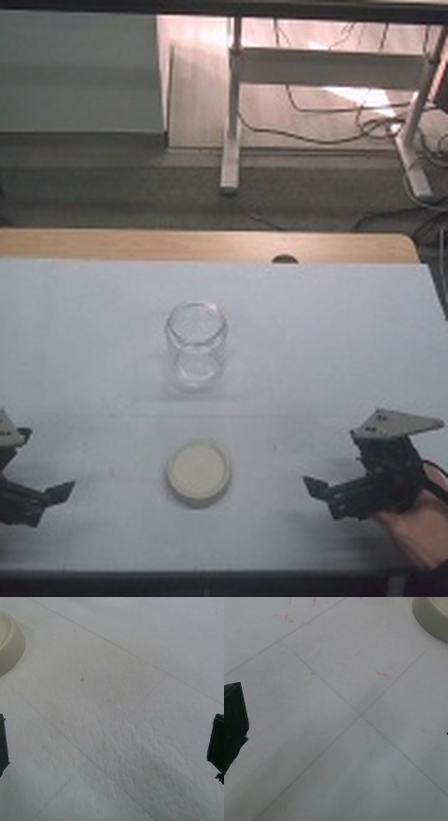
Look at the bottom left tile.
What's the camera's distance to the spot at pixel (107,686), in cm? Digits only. 16.4
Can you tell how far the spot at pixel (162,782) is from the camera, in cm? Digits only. 13.0
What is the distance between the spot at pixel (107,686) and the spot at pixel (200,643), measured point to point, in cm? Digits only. 9.2
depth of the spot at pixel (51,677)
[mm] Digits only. 169
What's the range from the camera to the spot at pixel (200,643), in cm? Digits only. 18.7
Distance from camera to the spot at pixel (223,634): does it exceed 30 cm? no
